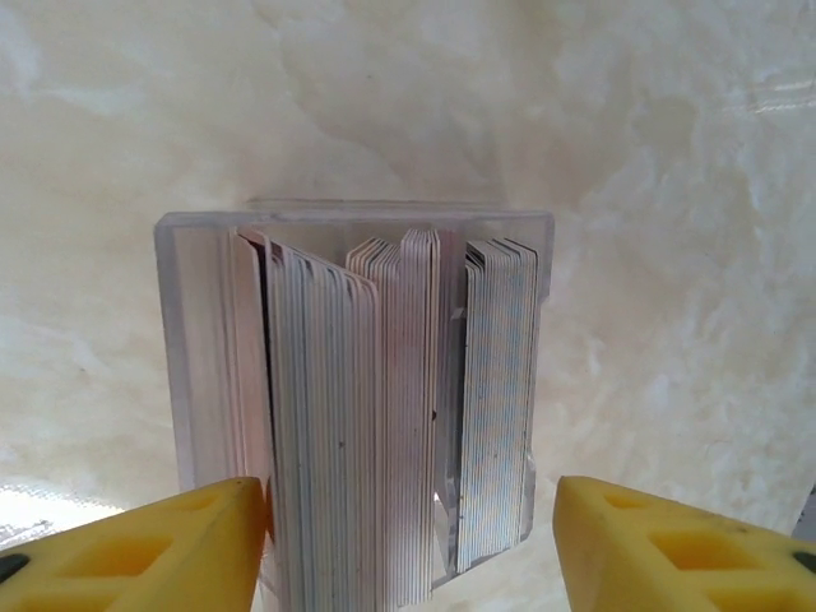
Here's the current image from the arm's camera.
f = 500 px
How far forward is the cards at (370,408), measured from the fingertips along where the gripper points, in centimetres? 1.0 centimetres.
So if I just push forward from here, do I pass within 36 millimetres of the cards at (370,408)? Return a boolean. True
